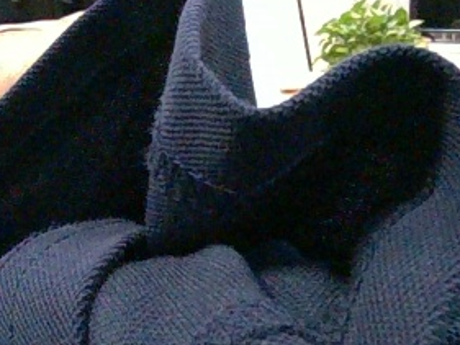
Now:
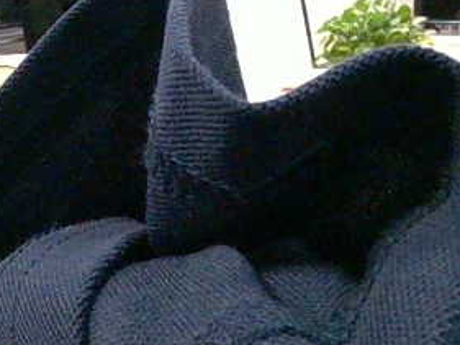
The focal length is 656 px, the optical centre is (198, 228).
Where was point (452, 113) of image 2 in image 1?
on the gripper
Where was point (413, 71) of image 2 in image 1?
on the gripper
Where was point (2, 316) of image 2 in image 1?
on the gripper
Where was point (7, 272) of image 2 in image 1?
on the gripper
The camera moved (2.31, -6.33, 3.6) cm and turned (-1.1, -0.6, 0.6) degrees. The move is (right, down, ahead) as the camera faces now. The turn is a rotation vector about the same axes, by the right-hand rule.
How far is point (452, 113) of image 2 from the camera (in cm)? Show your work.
Match in image 1: it moves with the camera, so can't triangulate
Depth by eye ~ 7.3 cm
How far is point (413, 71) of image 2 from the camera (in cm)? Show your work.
Match in image 1: it moves with the camera, so can't triangulate
Depth by eye ~ 7.3 cm
